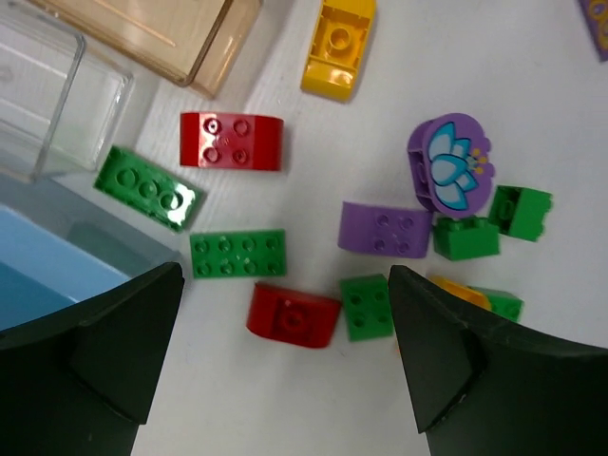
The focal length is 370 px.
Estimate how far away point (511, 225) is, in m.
0.230
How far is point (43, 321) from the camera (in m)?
0.088
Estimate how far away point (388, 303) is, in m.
0.249
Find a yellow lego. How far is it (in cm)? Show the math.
Pixel: (345, 21)
Edges: (312, 38), (364, 52)
Span in the image = √((364 - 312)² + (52 - 38)²) = 54 px
Actual span ≈ 3.2 cm
Distance from the camera = focal length × actual span / span in the image = 370 × 3.2 / 54 = 21.9 cm
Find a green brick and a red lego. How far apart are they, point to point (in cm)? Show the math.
Green brick: pixel (136, 182), depth ≈ 24.6 cm
Red lego: pixel (233, 142), depth ≈ 21.4 cm
Difference across the image ≈ 7.2 cm
Depth difference = 24.6 - 21.4 = 3.2 cm
Total distance = √(difference across the image² + depth difference²) = √(7.2² + 3.2²) = 7.9 cm
